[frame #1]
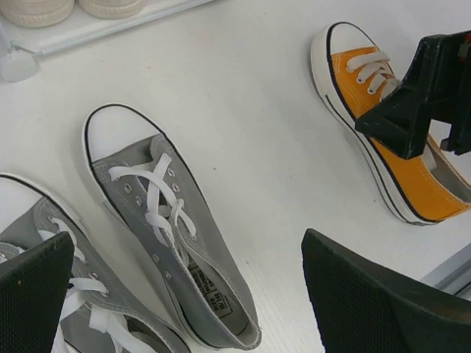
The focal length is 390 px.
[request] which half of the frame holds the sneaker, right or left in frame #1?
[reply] Left.
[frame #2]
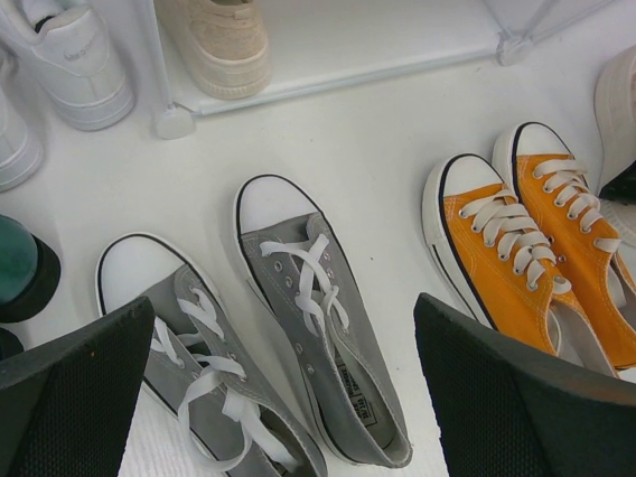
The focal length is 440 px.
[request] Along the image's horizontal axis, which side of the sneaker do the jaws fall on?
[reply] Right.
